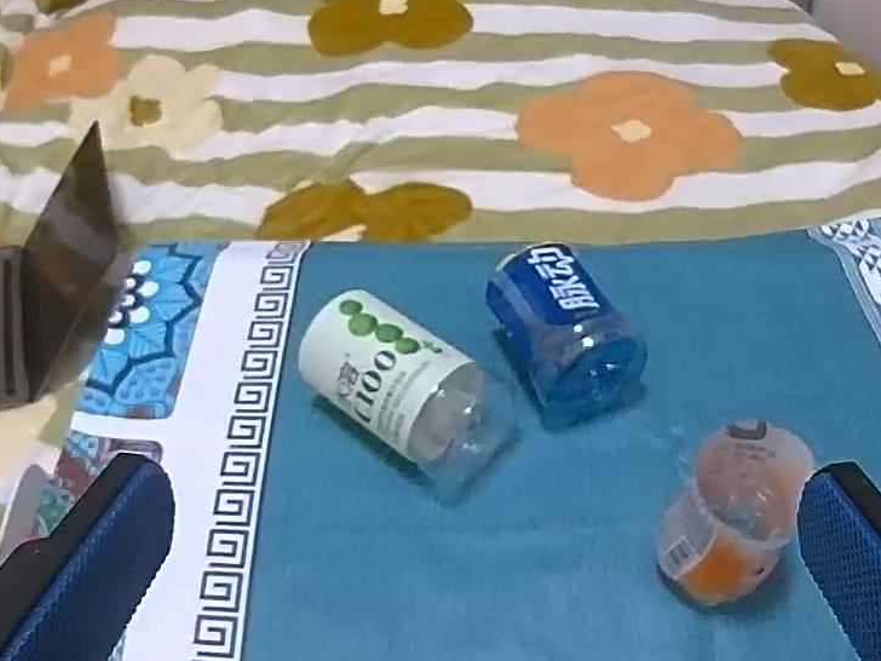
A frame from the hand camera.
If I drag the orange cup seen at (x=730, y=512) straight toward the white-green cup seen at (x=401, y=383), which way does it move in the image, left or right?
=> left
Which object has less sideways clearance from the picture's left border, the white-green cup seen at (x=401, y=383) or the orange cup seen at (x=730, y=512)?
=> the white-green cup
